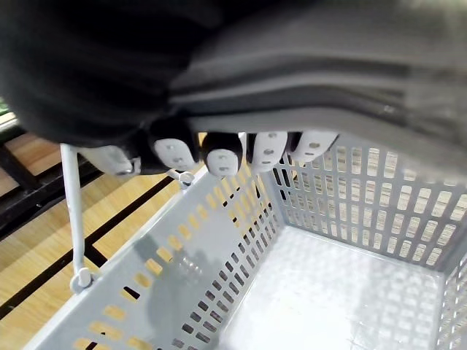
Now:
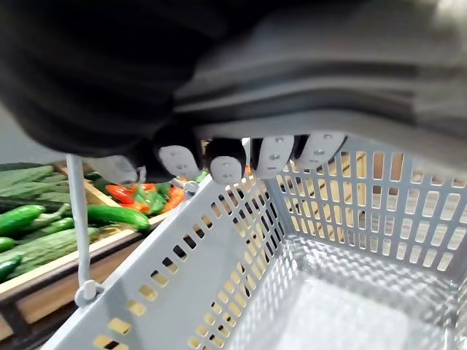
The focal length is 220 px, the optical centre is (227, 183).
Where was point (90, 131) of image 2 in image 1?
on the gripper
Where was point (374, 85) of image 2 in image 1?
on the gripper
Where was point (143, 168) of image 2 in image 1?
on the gripper
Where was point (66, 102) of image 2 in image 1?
on the gripper
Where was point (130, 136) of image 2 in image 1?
on the gripper
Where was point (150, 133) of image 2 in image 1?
on the gripper
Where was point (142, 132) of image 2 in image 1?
on the gripper
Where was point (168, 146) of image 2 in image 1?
moved
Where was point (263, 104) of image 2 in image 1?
on the gripper
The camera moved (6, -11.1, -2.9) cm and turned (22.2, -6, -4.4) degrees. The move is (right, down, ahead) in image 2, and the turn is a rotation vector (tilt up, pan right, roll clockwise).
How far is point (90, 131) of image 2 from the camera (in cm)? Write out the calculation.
Match in image 1: it moves with the camera, so can't triangulate
Depth ≈ 6.3 cm
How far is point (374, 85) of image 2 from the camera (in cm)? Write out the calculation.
Match in image 1: it moves with the camera, so can't triangulate
Depth ≈ 5.0 cm
